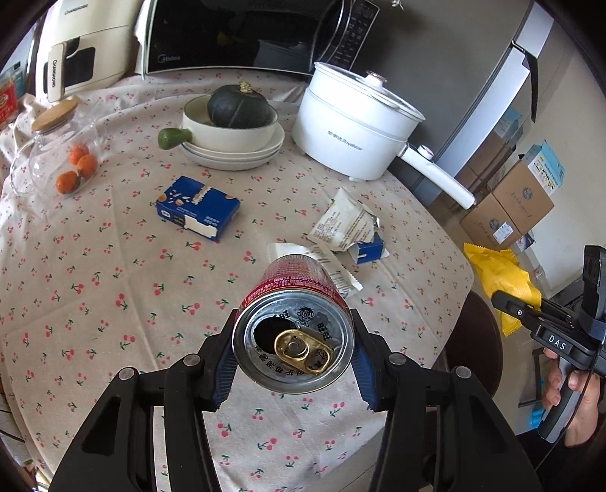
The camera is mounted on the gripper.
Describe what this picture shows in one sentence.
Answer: A gripper holds an opened drink can over a table with a cherry-print cloth, where a white pot, stacked bowls, a glass jug, a blue box and some wrappers sit, while another gripper at the right holds something yellow.
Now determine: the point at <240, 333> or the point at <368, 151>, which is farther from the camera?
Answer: The point at <368, 151>
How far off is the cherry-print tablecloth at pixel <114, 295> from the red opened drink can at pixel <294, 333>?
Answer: 20.7 centimeters
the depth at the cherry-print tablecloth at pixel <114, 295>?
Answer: 18.1 centimeters
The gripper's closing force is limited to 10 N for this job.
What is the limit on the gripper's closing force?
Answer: The gripper's closing force is limited to 10 N.
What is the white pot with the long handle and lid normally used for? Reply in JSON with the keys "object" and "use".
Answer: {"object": "white pot with a long handle and lid", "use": "cooking food"}
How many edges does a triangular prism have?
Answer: A triangular prism has nine edges.
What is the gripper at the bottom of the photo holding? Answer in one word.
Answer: Can
